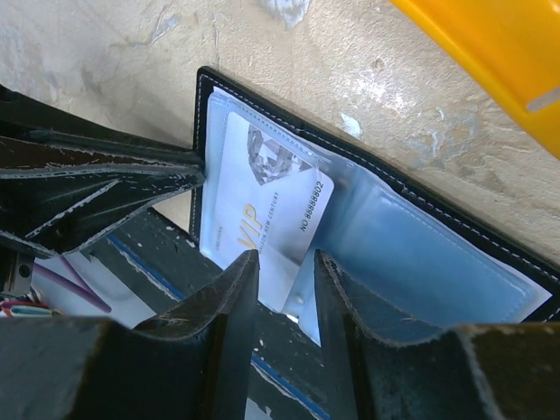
What depth does the camera see the surface at 73,99 at (cm)?
Answer:
24.9 centimetres.
How far does the camera sit from the white VIP credit card at pixel 263,202 (cm)?
Answer:
15.1 centimetres.
what is the distance from camera to the surface at 98,15 minus the distance to the surface at 341,312
In cm, please.
Answer:
10.7 centimetres.
Tell me if the surface at 172,272 is beyond 40 centimetres from the camera. Reply YES or NO.
Answer:
NO.
9 centimetres: is the surface at 284,315 farther than that from the camera? Reply YES or NO.
Answer:
YES.
